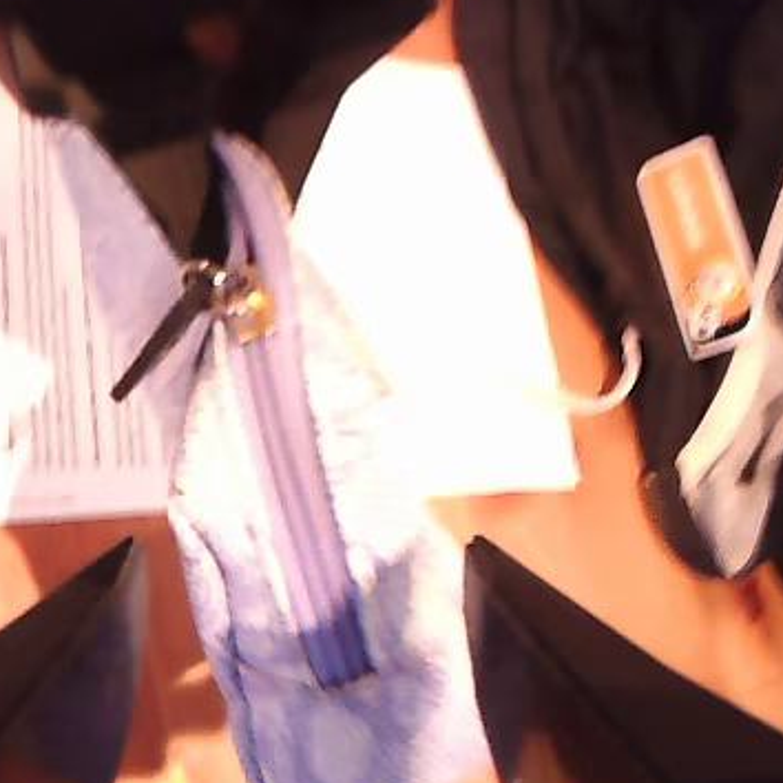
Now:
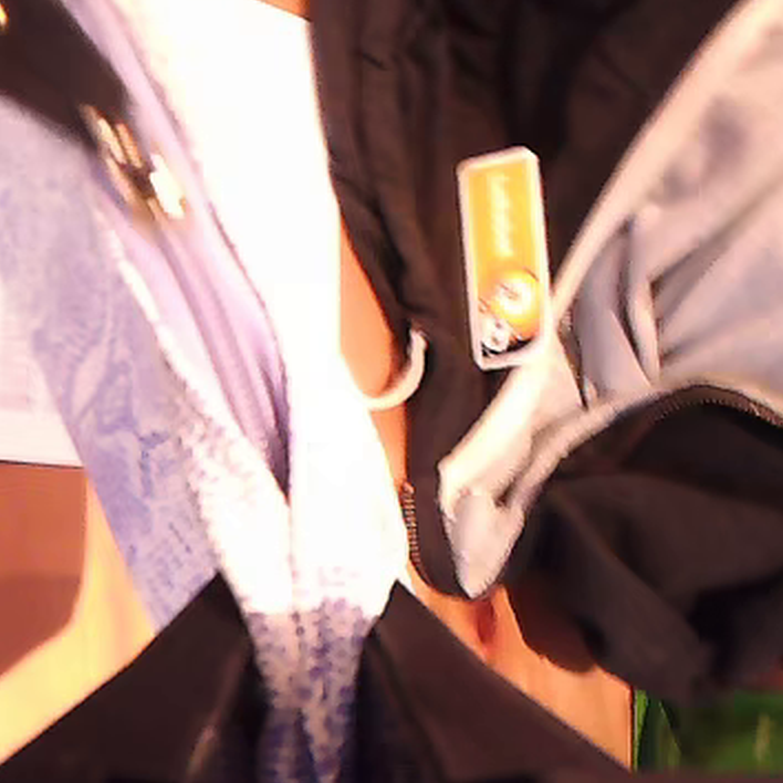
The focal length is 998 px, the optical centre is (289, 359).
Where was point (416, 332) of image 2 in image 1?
[627, 332]
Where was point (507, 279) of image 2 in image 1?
[704, 269]
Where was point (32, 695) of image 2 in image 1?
hidden
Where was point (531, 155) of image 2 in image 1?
[706, 147]
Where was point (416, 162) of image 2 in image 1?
[592, 176]
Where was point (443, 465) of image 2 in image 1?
[678, 454]
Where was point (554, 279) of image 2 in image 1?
[755, 259]
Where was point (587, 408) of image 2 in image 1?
out of view
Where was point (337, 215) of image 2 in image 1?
[527, 239]
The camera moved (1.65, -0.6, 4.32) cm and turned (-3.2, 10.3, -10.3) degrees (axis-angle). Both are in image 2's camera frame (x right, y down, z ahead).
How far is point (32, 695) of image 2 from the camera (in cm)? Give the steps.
Same point in image 1: hidden, so can't triangulate
Depth ≈ 32.9 cm
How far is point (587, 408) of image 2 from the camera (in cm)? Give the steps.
Same point in image 1: out of view, so can't triangulate
Depth ≈ 47.1 cm
